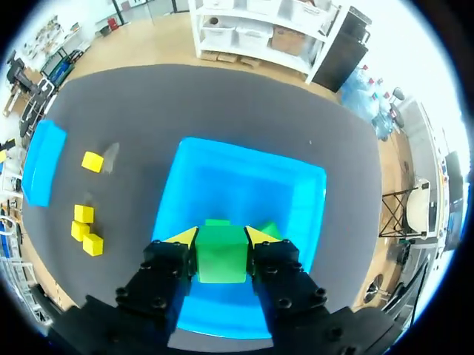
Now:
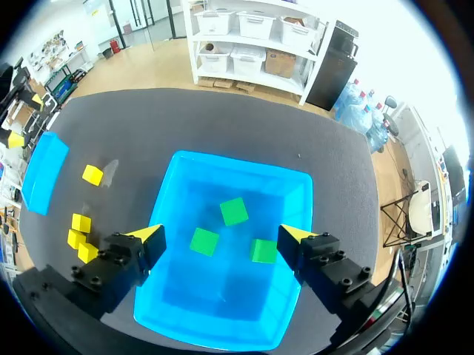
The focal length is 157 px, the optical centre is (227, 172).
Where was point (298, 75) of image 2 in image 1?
[306, 54]
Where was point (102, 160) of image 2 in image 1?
[102, 146]
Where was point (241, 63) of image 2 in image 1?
[247, 38]
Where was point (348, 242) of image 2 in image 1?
[351, 234]
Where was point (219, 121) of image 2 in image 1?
[227, 101]
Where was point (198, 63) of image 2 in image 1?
[201, 37]
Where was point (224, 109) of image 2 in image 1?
[232, 88]
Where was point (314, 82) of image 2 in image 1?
[322, 63]
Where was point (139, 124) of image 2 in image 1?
[140, 104]
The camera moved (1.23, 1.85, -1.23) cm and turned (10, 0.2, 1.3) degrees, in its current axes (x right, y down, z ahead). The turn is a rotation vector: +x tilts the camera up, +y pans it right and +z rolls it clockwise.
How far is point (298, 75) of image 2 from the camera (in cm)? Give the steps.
Match in image 1: (306, 54)
Lens distortion: too large to triangulate
Estimated depth ≈ 126.4 cm
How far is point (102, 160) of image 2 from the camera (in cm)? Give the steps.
Match in image 1: (102, 146)
Lens distortion: too large to triangulate
Estimated depth ≈ 25.9 cm
